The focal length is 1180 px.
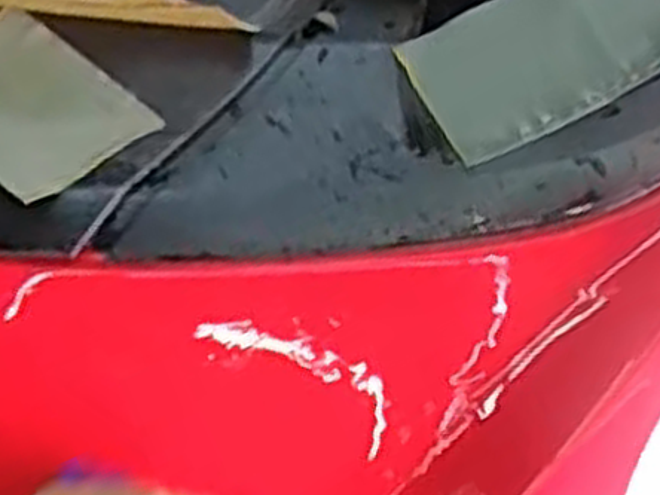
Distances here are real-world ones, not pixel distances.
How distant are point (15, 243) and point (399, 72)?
179 mm

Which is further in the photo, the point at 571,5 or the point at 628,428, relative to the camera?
the point at 571,5

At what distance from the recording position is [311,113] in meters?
0.517

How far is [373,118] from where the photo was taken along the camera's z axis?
51.2 cm

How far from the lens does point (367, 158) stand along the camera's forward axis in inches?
19.72

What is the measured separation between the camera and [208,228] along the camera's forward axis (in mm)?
493

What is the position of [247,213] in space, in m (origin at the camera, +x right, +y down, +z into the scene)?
(-0.034, -0.014, 0.494)

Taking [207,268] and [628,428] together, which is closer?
[628,428]

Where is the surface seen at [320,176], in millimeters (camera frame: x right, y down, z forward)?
(-4, -30, 499)

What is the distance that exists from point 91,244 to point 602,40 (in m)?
0.233

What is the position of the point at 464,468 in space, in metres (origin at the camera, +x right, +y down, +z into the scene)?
(0.049, 0.081, 0.425)

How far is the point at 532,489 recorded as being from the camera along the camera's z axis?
1.403 ft

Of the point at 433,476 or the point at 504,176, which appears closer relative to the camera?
the point at 433,476

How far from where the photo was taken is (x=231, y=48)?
0.549 m

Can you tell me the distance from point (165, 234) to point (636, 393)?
7.92 inches

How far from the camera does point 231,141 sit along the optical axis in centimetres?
51.5

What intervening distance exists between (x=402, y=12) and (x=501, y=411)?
23.3 centimetres

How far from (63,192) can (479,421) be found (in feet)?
0.663

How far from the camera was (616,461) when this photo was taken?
0.437 meters

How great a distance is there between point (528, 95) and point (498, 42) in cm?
3.0

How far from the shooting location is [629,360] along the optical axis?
444 mm
